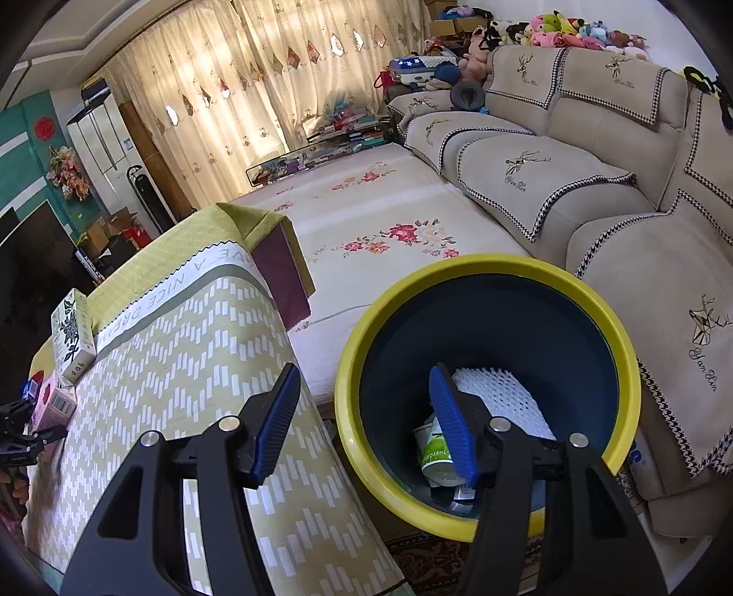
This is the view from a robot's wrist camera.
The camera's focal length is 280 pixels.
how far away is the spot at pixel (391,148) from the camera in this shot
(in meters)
1.966 m
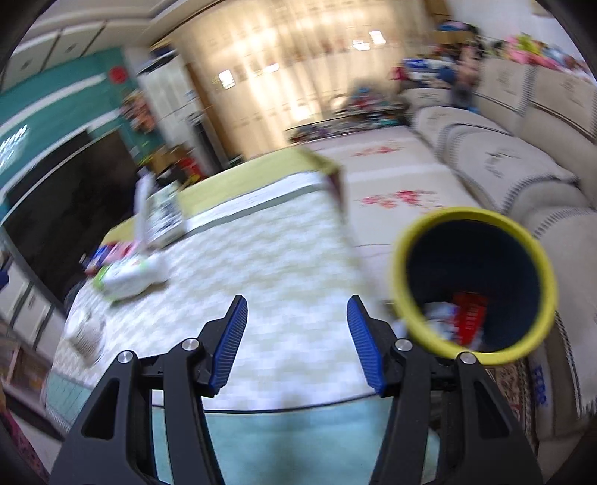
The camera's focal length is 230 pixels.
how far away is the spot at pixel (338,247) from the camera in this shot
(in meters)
0.238 m
